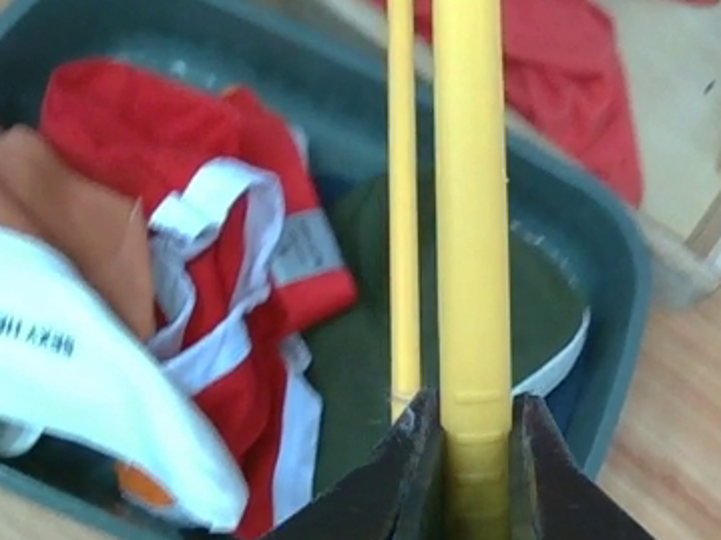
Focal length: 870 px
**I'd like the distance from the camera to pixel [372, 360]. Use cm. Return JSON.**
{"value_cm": 42.4}

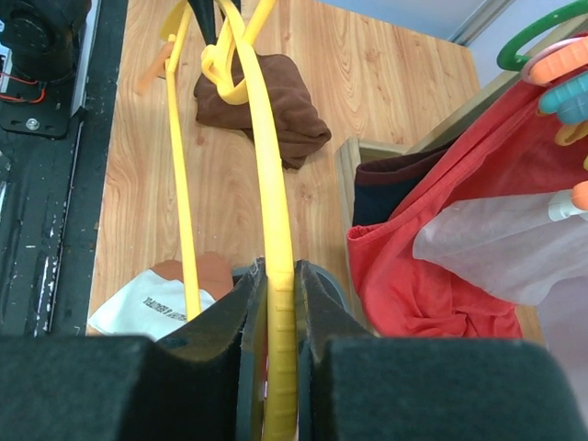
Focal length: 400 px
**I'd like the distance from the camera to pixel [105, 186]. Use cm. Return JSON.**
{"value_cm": 49.3}

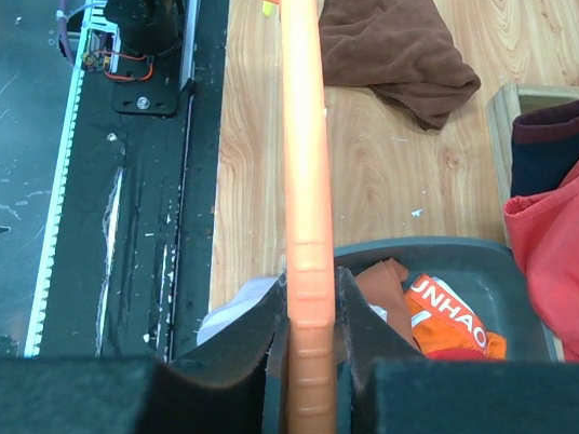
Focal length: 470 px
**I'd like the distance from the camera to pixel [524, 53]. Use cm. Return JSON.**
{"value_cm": 60.2}

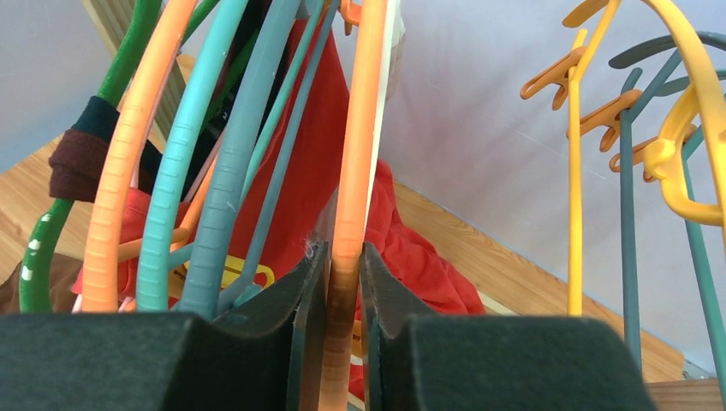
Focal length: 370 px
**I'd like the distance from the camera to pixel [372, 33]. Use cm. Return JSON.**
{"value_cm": 13.3}

